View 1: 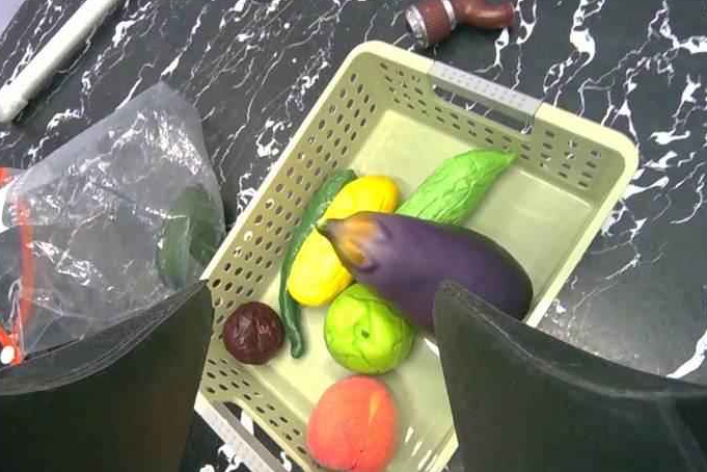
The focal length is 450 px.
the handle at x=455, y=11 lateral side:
right
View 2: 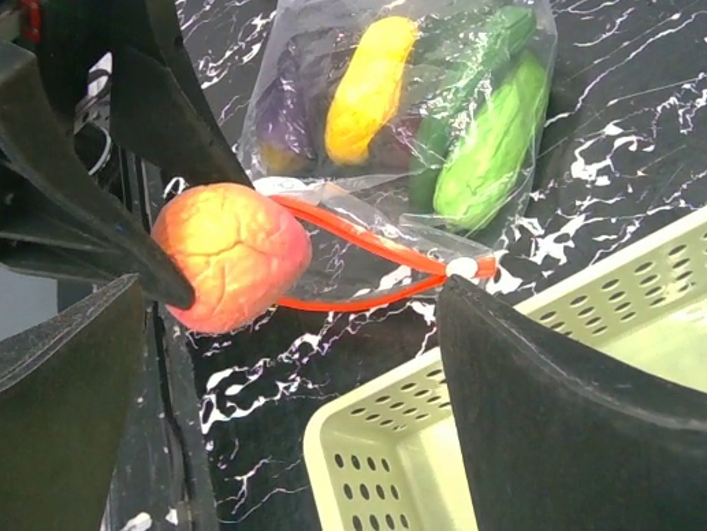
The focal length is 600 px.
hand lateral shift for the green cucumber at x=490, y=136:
right: 11.8 centimeters
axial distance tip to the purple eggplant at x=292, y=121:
24.9 centimeters
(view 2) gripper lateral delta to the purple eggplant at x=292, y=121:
right: 0.1 centimeters
